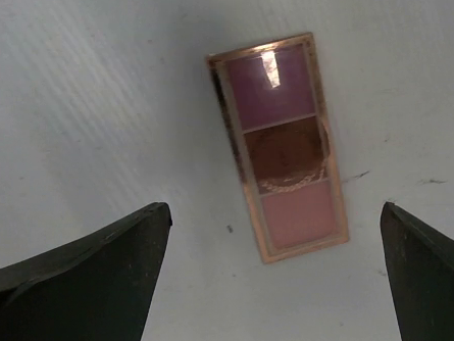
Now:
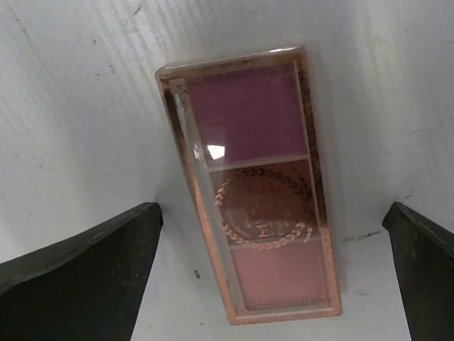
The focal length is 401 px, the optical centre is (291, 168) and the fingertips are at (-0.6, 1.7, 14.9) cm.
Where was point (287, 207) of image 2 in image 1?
[304, 154]
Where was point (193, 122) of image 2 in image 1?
[232, 94]
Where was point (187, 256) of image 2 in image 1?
[222, 214]
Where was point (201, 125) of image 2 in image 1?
[238, 96]
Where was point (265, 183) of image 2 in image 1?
[287, 137]
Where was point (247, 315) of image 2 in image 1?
[277, 254]
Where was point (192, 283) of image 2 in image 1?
[226, 238]
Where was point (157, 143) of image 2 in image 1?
[202, 117]
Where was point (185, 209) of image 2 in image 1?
[223, 170]
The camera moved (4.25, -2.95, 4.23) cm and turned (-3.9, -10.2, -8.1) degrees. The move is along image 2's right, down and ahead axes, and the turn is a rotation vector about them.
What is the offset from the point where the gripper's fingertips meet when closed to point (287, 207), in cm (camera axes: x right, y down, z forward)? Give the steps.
Match in image 1: (304, 154)
Lens distortion: small
Corrected for the turn = (304, 154) rotated by (3.9, 10.2, 8.1) degrees = (381, 133)
Shift in x = 381 - 287 = 94 px
Pixels from centre = 381 - 291 = 90 px
Depth = (focal length * move right - pixels from centre * move ahead) / shift = (401 * 4.25 - 90 * 4.23) / 94 = (1704.25 - 380.7) / 94 = 1323.55 / 94 = 14.1 cm
Right of the camera = (x - centre x) * depth / focal length = (287 - 291) * 14.1 / 401 = -0.1 cm
Down from the camera = (y - centre y) * depth / focal length = (207 - 168) * 14.1 / 401 = 1.4 cm
Offset = (right, down, depth) - fingertips = (-0.1, 1.4, 14.1) - (-0.6, 1.7, 14.9) = (0.5, -0.3, -0.8) cm
Between the fingers? yes
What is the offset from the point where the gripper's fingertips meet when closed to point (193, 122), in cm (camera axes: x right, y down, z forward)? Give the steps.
Match in image 1: (232, 94)
Lens distortion: small
Corrected for the turn = (232, 94) rotated by (3.9, 10.2, 8.1) degrees = (316, 63)
Shift in x = 316 - 193 = 123 px
Pixels from centre = 316 - 291 = 25 px
Depth = (focal length * move right - pixels from centre * move ahead) / shift = (401 * 4.25 - 25 * 4.23) / 123 = (1704.25 - 105.75) / 123 = 1598.5 / 123 = 13.0 cm
Right of the camera = (x - centre x) * depth / focal length = (193 - 291) * 13.0 / 401 = -3.2 cm
Down from the camera = (y - centre y) * depth / focal length = (122 - 168) * 13.0 / 401 = -1.5 cm
Offset = (right, down, depth) - fingertips = (-3.2, -1.5, 13.0) - (-0.6, 1.7, 14.9) = (-2.6, -3.2, -1.9) cm
Between the fingers? no
